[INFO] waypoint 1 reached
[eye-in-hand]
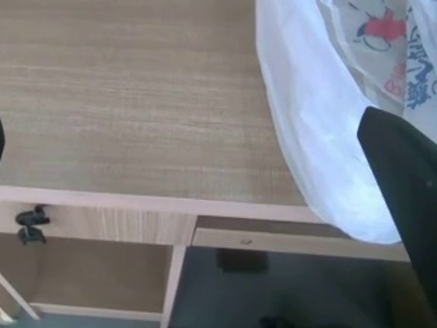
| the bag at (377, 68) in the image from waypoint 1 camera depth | 49.0 centimeters |
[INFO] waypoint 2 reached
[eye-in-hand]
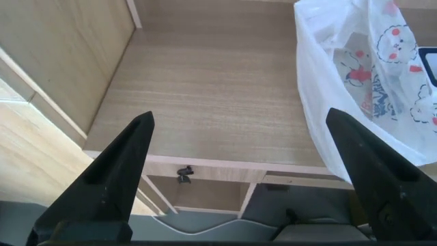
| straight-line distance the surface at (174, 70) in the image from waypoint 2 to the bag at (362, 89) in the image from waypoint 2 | 38.1 centimeters |
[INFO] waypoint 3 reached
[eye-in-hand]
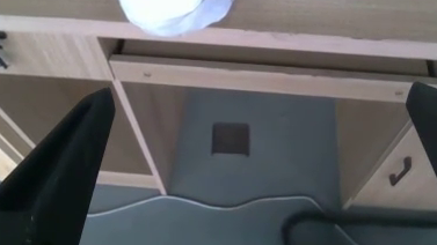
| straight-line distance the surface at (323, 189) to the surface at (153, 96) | 57.0 centimeters |
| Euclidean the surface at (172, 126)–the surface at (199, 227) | 28.8 centimeters |
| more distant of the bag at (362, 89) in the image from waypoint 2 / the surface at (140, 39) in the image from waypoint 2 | The surface at (140, 39) in the image from waypoint 2 |
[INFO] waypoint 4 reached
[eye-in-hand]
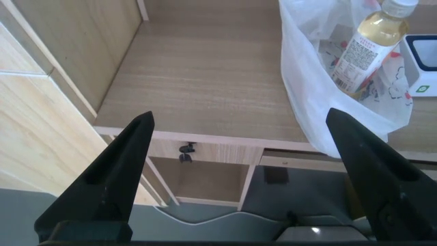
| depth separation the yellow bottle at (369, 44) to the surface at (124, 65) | 13.5 centimeters |
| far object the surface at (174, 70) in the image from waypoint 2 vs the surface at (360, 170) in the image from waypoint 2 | The surface at (174, 70) in the image from waypoint 2 |
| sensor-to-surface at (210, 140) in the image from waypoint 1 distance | 41.8 centimeters |
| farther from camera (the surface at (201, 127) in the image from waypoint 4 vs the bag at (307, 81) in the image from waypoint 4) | The surface at (201, 127) in the image from waypoint 4 |
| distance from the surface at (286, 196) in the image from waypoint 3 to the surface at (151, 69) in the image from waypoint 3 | 67.0 centimeters |
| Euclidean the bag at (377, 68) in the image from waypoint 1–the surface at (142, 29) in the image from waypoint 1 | 23.5 centimeters |
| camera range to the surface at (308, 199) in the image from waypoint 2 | 105.0 centimeters |
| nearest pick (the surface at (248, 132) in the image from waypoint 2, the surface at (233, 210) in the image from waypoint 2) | The surface at (248, 132) in the image from waypoint 2 |
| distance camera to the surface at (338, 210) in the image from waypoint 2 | 102.3 centimeters |
